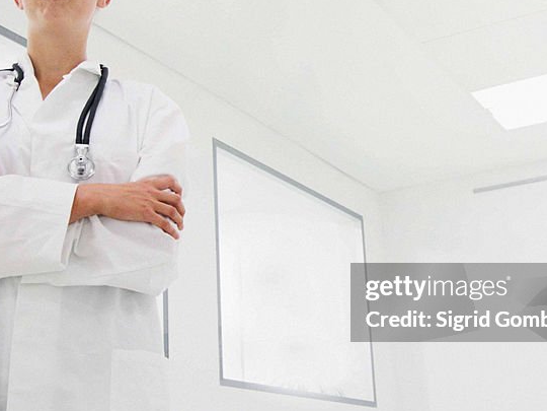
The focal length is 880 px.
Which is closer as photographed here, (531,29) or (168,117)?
(168,117)

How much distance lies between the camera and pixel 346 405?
18.2 feet

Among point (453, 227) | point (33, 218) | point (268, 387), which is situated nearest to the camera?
point (33, 218)

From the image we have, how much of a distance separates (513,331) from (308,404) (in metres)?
1.77

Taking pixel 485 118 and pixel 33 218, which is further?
pixel 485 118

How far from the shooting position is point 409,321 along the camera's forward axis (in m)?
6.37

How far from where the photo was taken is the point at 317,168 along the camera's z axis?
585cm

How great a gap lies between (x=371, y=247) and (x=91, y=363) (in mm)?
5369

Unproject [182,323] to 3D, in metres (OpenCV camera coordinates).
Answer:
(-0.43, 0.55, 4.11)

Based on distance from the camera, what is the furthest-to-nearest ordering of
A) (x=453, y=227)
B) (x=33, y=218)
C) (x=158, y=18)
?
(x=453, y=227) > (x=158, y=18) > (x=33, y=218)

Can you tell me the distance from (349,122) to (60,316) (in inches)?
169

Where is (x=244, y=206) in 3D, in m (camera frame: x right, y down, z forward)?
(-0.16, 0.01, 4.91)

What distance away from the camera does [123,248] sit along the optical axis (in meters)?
1.21

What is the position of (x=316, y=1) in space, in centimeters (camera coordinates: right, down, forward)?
(19, -92, 396)

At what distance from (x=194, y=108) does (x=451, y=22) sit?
1.37 meters

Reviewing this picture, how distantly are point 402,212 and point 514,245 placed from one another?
880mm

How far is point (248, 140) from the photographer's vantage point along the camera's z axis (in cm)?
507

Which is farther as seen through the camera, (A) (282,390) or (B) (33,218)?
(A) (282,390)

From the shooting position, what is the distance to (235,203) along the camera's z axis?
4.81 meters

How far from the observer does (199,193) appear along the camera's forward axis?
4.42 meters

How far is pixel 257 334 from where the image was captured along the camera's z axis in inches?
190

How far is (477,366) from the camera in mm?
6113

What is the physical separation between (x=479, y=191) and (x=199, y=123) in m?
2.65
